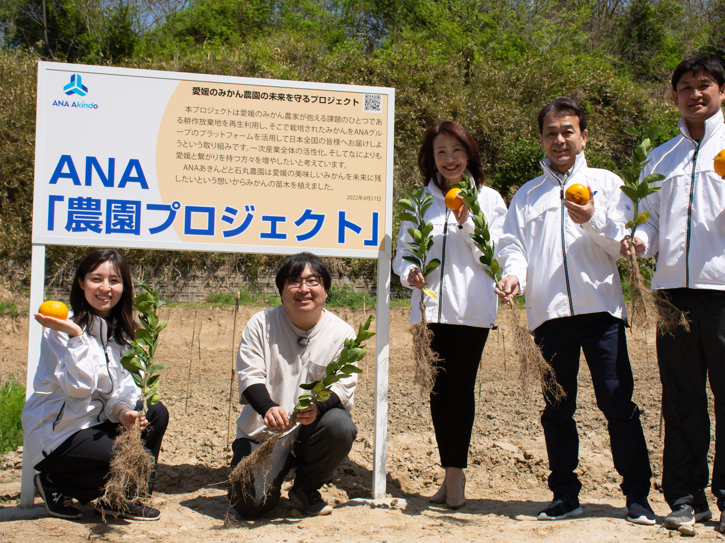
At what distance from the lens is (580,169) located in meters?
2.40

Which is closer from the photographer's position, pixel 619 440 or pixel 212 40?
pixel 619 440

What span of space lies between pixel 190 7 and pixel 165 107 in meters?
19.7

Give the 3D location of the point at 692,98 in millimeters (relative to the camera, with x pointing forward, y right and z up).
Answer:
(2222, 1319, 691)

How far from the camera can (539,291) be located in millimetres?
2356

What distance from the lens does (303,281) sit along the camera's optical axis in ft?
8.09

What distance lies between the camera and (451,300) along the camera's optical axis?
2.50 metres

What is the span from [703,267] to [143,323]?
2.19 meters

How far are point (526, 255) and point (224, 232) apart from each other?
4.61ft

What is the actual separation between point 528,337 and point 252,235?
1.36 metres

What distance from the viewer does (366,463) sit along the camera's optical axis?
133 inches

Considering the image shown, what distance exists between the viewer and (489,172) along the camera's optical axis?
35.0 ft

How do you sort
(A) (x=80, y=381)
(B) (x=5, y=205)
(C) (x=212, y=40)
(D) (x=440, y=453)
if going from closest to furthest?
(A) (x=80, y=381) → (D) (x=440, y=453) → (B) (x=5, y=205) → (C) (x=212, y=40)

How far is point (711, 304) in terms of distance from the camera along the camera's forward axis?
2.10m

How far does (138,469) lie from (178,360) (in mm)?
4577

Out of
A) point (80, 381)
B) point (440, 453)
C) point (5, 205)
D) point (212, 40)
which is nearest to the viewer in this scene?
point (80, 381)

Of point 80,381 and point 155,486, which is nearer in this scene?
point 80,381

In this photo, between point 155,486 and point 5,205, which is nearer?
point 155,486

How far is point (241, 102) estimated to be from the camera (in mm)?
2768

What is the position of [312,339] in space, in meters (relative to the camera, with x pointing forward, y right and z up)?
(2.54, -0.22, -0.30)

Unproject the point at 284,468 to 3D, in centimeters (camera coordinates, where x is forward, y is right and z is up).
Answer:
(244, -33, -84)

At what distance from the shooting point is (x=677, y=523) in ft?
6.90

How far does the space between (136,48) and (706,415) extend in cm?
1925
